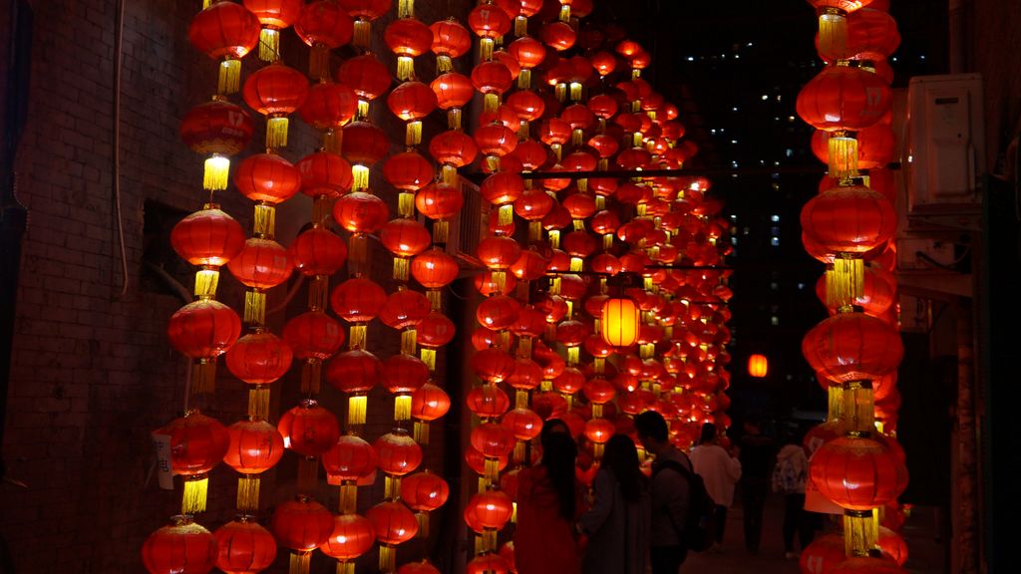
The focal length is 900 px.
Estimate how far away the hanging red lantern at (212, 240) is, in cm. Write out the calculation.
Endpoints: (170, 237), (245, 237)
True span ≈ 32.7 cm
Span in pixels = 245 - 170 = 75 px
Depth = focal length * true span / span in pixels = 900 * 32.7 / 75 = 392.4 cm
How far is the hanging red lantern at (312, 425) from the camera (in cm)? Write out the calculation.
Endpoints: (284, 412), (331, 447)
True span ≈ 28.7 cm
Span in pixels = sqrt((331 - 284)^2 + (447 - 412)^2) = 59 px
Depth = focal length * true span / span in pixels = 900 * 28.7 / 59 = 437.8 cm
